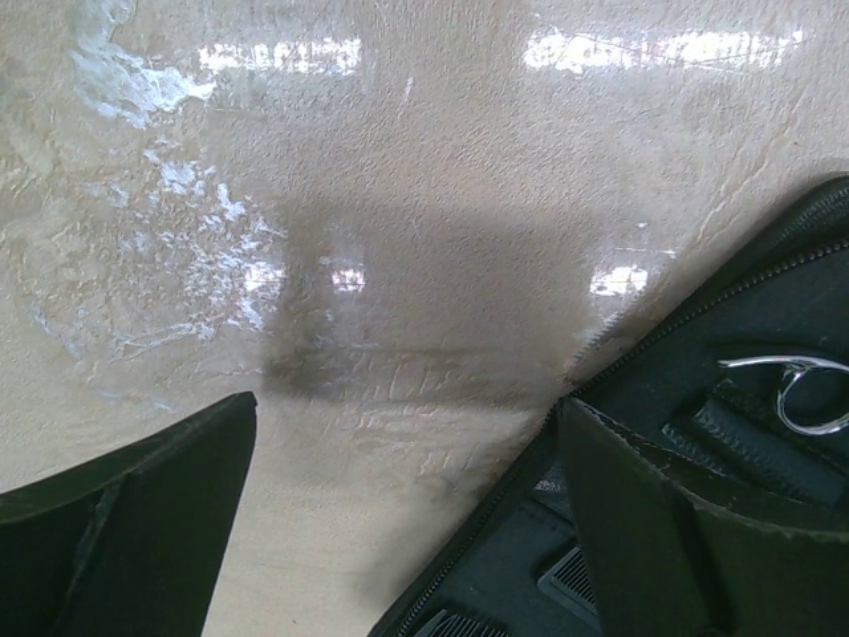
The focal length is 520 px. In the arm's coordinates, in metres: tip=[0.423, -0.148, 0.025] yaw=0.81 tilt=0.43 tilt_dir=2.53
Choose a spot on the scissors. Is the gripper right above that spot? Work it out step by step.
Scissors: pixel (797, 365)
Going straight down, the gripper lands at: (407, 391)
Offset right in the image ≈ 0.102 m
Offset up in the image ≈ 0.021 m
Image right, in the arm's axes = (cos(yaw), sin(yaw)) = (cos(0.81), sin(0.81)) = (0.689, 0.724)
Image up, in the arm's axes = (-sin(yaw), cos(yaw)) = (-0.724, 0.689)
Move = offset right * image right + offset up * image up = 0.102 * (0.689, 0.724) + 0.021 * (-0.724, 0.689) = (0.055, 0.088) m
New position = tip + move = (0.423, -0.148) + (0.055, 0.088) = (0.478, -0.060) m
Distance to move = sqrt(0.055^2 + 0.088^2) = 0.104 m
Lined up (within 0.02 m)? 0.104 >= 0.02, so no
